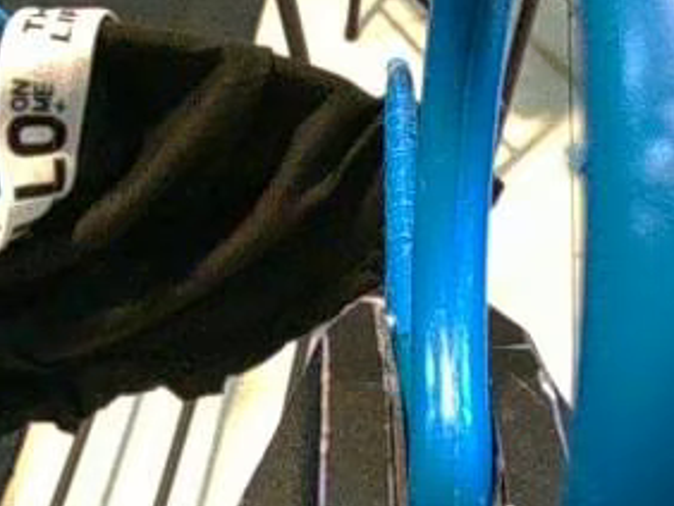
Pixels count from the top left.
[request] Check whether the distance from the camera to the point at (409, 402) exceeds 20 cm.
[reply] No
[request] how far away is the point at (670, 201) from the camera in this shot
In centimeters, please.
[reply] 5.7 cm
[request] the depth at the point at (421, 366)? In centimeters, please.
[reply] 8.4 cm
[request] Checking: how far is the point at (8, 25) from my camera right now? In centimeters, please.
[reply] 31.3 cm
